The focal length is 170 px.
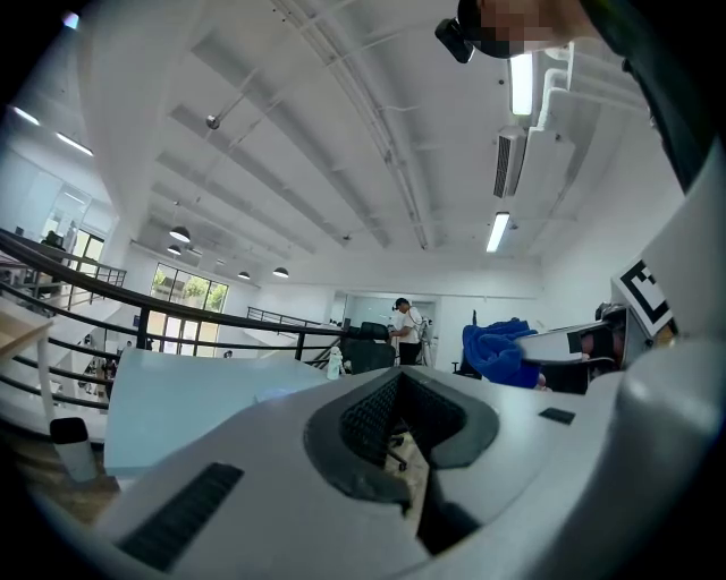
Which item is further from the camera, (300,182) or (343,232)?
(343,232)

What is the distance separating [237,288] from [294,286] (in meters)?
2.698

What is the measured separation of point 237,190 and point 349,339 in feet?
15.115

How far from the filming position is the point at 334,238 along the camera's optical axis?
17.268ft

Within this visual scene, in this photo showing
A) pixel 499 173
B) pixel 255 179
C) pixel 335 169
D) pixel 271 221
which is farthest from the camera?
pixel 271 221

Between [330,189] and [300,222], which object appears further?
[300,222]

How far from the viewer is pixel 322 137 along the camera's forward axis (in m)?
2.241

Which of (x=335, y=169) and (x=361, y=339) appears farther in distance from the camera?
(x=335, y=169)

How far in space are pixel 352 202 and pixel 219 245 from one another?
590.8cm

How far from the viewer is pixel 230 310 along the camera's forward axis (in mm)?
6160

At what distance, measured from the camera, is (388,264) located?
5118 millimetres

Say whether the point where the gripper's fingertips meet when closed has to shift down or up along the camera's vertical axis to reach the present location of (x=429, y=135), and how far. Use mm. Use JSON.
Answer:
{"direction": "up", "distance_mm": 2122}

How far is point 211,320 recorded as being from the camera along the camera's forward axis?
99.4cm

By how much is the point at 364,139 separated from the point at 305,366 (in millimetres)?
3098

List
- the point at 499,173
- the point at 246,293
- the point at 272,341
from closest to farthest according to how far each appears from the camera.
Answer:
the point at 499,173, the point at 272,341, the point at 246,293

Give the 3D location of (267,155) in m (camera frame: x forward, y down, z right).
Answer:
(2.681, -2.551, -1.863)

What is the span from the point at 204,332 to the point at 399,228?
7.940m

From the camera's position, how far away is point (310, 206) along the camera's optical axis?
425.2 cm

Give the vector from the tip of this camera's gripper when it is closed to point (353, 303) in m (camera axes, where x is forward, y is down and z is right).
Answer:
(6.271, 0.713, -0.272)

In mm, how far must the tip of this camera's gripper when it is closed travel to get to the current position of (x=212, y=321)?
1435

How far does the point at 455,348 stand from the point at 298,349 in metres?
3.552

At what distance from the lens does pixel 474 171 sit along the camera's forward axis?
2.168m

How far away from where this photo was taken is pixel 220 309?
6033mm

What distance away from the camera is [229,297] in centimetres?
618.6

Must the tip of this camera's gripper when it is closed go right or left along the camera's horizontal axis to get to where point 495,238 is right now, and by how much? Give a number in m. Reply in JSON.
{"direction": "right", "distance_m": 2.531}

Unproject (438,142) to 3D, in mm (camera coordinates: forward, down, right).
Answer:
(1897, -2023, 1120)

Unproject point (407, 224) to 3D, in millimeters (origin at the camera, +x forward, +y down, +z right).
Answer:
(4025, -1445, 1179)
